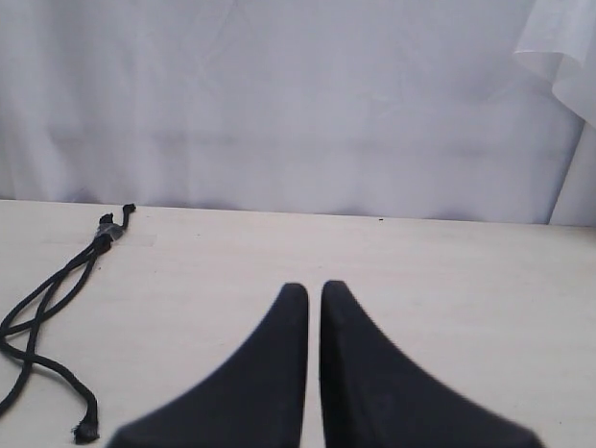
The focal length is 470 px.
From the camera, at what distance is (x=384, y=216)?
757mm

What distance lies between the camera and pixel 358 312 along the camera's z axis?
0.099 m

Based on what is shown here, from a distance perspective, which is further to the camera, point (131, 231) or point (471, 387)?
point (131, 231)

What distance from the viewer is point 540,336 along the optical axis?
496 mm

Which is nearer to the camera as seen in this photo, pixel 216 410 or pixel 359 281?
pixel 216 410

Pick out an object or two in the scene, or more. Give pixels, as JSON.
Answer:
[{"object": "cord", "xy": [51, 293]}]

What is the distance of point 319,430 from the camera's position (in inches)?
14.74

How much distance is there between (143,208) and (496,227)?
21.75 inches

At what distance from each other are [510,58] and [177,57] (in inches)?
17.79

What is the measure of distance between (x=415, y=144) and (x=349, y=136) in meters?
0.098

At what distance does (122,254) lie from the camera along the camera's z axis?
605 millimetres

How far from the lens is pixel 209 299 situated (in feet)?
1.724

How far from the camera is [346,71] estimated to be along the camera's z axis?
2.126 feet

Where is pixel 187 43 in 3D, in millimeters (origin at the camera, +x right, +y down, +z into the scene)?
(-149, -244, 636)

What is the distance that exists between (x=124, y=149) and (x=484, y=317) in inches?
21.43

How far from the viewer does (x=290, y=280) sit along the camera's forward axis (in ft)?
1.866

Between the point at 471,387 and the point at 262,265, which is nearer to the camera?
the point at 471,387

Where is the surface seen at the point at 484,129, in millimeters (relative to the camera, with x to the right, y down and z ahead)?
(270, -137, 684)
